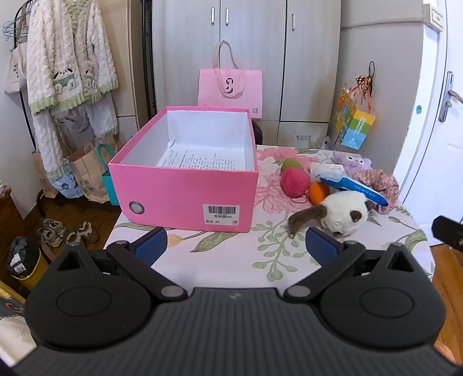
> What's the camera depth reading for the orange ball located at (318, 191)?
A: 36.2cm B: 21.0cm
A
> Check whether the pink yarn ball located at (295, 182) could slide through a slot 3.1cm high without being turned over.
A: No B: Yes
A
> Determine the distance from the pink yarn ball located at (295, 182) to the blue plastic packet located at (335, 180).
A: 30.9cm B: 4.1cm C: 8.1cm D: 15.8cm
C
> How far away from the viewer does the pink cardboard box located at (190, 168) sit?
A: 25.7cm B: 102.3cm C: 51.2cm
A
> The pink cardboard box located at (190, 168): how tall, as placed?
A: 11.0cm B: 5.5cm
A
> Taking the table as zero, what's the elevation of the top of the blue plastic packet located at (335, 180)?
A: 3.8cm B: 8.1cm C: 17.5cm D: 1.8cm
B
